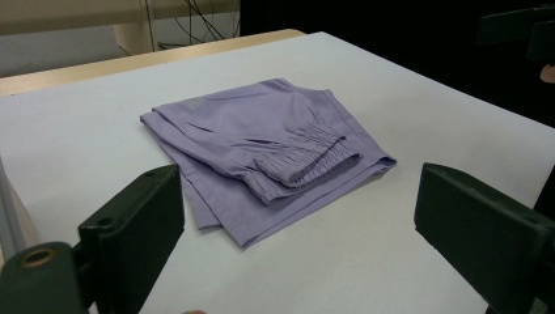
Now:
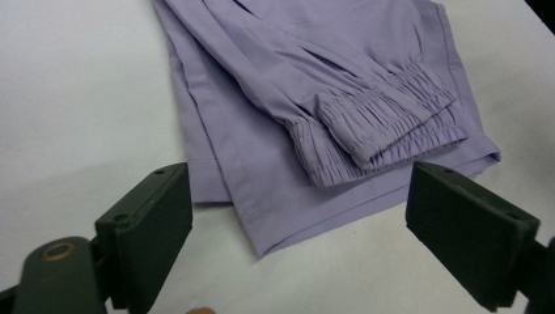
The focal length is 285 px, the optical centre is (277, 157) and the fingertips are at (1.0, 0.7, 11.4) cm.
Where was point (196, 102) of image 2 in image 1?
[191, 182]
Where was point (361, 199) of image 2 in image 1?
[301, 206]
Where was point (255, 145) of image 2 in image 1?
[228, 194]
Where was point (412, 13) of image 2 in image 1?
[305, 100]
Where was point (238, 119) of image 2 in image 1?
[216, 184]
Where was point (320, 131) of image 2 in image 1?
[261, 176]
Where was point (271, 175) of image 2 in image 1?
[240, 206]
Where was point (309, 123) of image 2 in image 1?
[253, 173]
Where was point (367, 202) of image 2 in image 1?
[305, 207]
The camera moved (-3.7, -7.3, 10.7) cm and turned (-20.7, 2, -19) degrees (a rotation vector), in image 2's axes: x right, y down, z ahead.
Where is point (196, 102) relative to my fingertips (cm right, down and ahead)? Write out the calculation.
Match in image 1: (191, 182)
Lens distortion: small
Without the rotation = (191, 182) rotated by (20.7, -2, 19) degrees = (189, 45)
Disparity in y = 45 - 102 = -57 px
Pixels from centre = 45 - 157 = -112 px
Depth = (focal length * move down - pixels from centre * move ahead) / disparity = (285 * (-7.3) - (-112) * 10.7) / (-57) = (-2080.5 - (-1198.4)) / (-57) = -882.1 / (-57) = 15.5 cm
Right of the camera = (x - centre x) * depth / focal length = (196 - 277) * 15.5 / 285 = -4.4 cm
Down from the camera = (y - centre y) * depth / focal length = (102 - 157) * 15.5 / 285 = -3.0 cm
From the fingertips = (right, down, depth) - fingertips = (-4.4, -3.0, 15.5) - (1.0, 0.7, 11.4) = (-5.4, -3.7, 4.1) cm
Would closing now pinch that exact spot? no
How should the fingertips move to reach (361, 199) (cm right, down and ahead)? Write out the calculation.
Match in image 1: (301, 206)
Lens distortion: small
Without the rotation = (301, 206) rotated by (20.7, -2, 19) degrees = (291, 107)
Disparity in y = 107 - 199 = -92 px
Pixels from centre = 107 - 157 = -50 px
Depth = (focal length * move down - pixels from centre * move ahead) / disparity = (285 * (-7.3) - (-50) * 10.7) / (-92) = (-2080.5 - (-535)) / (-92) = -1545.5 / (-92) = 16.8 cm
Right of the camera = (x - centre x) * depth / focal length = (361 - 277) * 16.8 / 285 = 5.0 cm
Down from the camera = (y - centre y) * depth / focal length = (199 - 157) * 16.8 / 285 = 2.5 cm
From the fingertips = (right, down, depth) - fingertips = (5.0, 2.5, 16.8) - (1.0, 0.7, 11.4) = (4.0, 1.8, 5.4) cm
Would closing now pinch that exact spot? no
